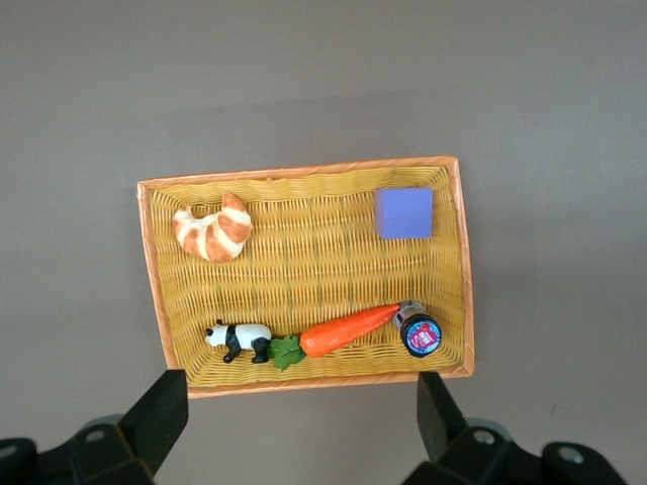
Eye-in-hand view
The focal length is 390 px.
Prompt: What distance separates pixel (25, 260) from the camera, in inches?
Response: 21.4

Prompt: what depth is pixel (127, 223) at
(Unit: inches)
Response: 21.3

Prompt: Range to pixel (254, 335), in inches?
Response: 20.8

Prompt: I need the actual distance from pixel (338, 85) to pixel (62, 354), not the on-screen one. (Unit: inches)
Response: 21.4

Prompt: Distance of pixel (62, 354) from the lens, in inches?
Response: 22.0

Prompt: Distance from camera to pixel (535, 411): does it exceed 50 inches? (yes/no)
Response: No

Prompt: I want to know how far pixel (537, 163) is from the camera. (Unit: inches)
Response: 21.3

